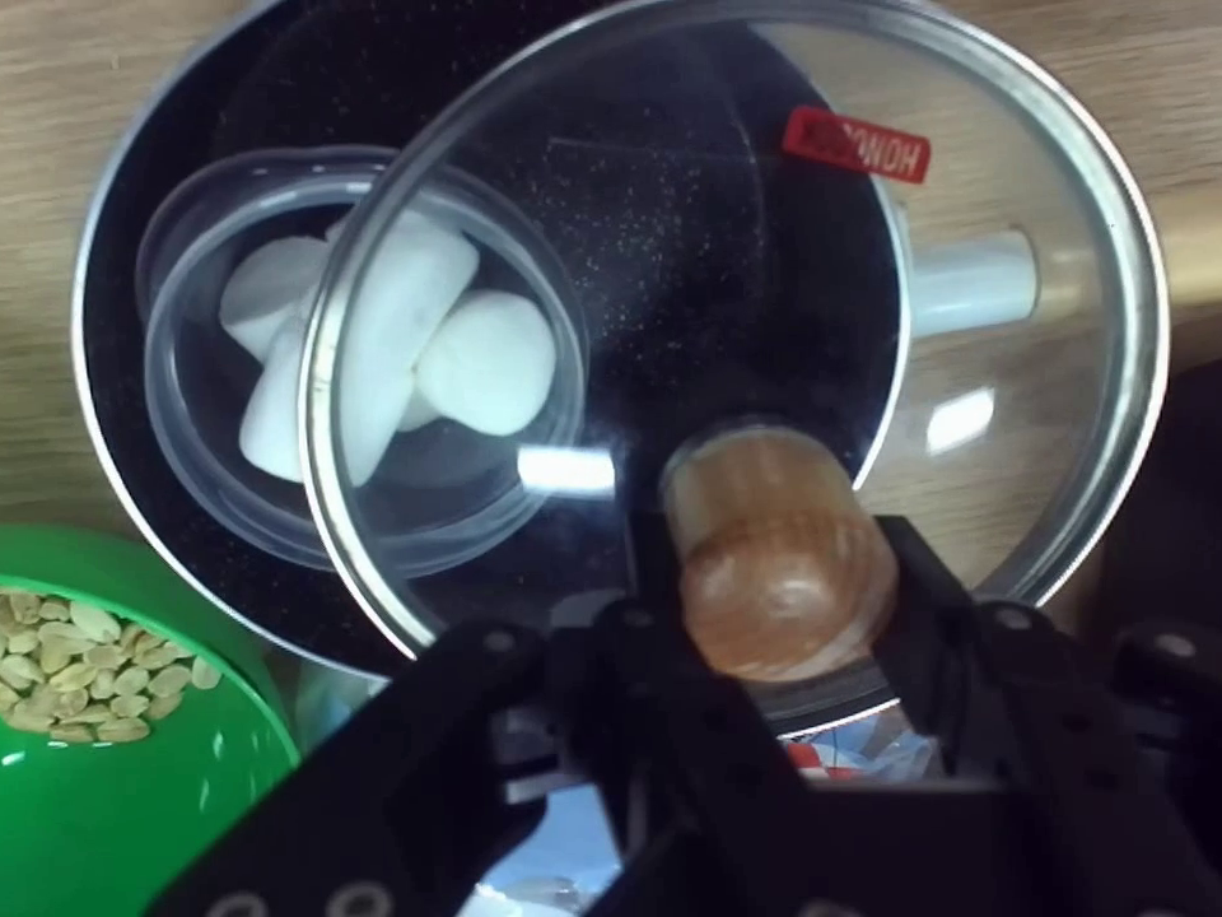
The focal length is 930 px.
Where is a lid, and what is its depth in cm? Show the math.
Position in the image: (828, 199)
Edges: (309, 346), (1160, 274)
Size in the image = √((1160 - 309)² + (346 - 274)²) = 854 px
Actual size ≈ 16.0 cm
Distance from the camera = focal length · actual size / size in the image = 930 · 16.0 / 854 = 17.4 cm
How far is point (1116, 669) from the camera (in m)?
0.121
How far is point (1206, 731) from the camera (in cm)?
11.2
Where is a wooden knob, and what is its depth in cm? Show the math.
Position in the image: (788, 581)
Edges: (761, 427), (805, 677)
Size in the image = √((805 - 761)² + (677 - 427)²) = 254 px
Actual size ≈ 4.4 cm
Distance from the camera = focal length · actual size / size in the image = 930 · 4.4 / 254 = 16.1 cm
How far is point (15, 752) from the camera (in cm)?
30.5
